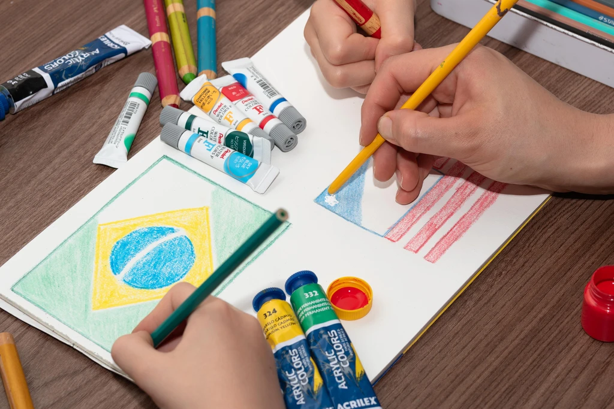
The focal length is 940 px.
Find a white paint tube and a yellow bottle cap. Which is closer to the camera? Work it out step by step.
White paint tube: pixel (221, 157), depth ≈ 57.0 cm
Yellow bottle cap: pixel (351, 297), depth ≈ 51.1 cm
Comparison: 51.1 < 57.0
Closer: yellow bottle cap
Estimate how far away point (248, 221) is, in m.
0.550
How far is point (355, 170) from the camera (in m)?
0.557
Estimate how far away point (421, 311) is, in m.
0.502
